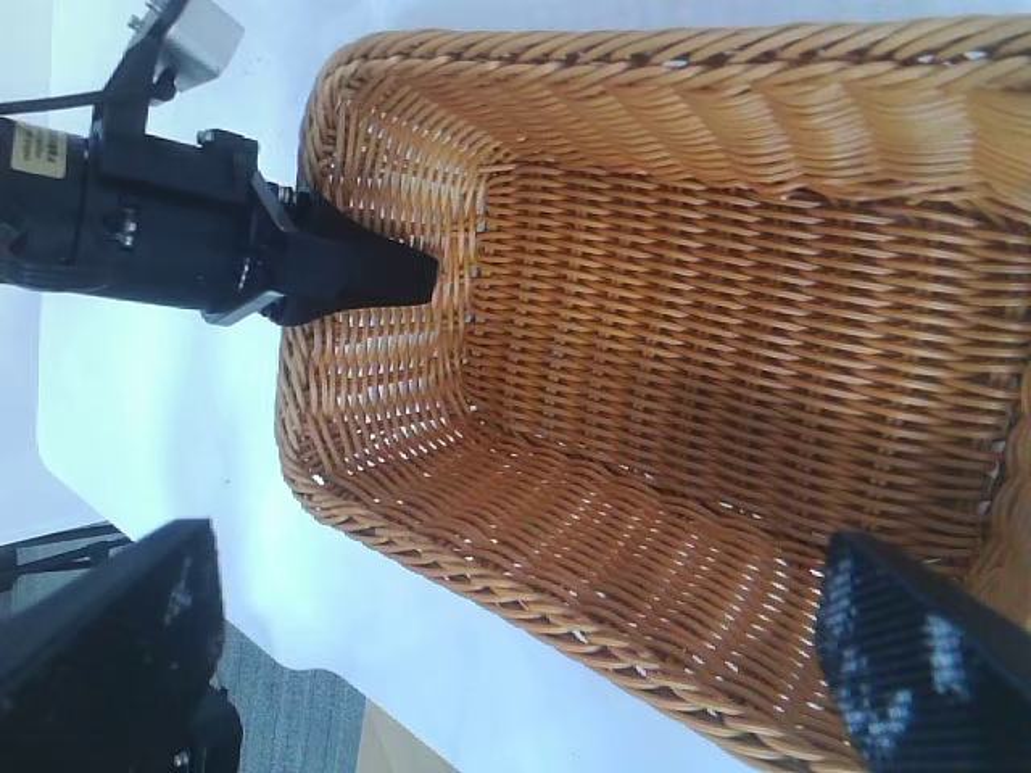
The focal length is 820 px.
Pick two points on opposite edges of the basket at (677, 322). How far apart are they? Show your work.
True size ≈ 19.1 cm
Edge pixels: (653, 31), (653, 706)
Size in the image = 706 - 31 = 675 px
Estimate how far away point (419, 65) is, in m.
0.284
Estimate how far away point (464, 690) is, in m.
0.397
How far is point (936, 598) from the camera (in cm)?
9.8
